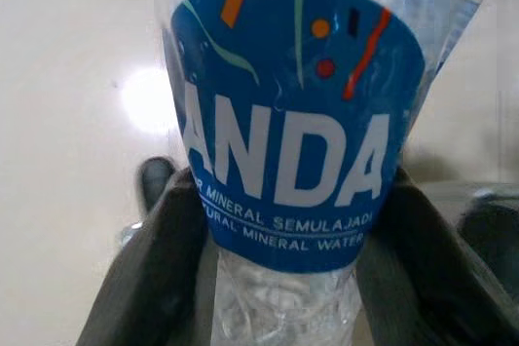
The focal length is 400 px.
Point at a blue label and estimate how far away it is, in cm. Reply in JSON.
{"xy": [302, 128], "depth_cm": 5.7}
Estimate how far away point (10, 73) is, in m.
0.589
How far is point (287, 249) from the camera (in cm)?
6.5
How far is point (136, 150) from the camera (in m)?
0.619
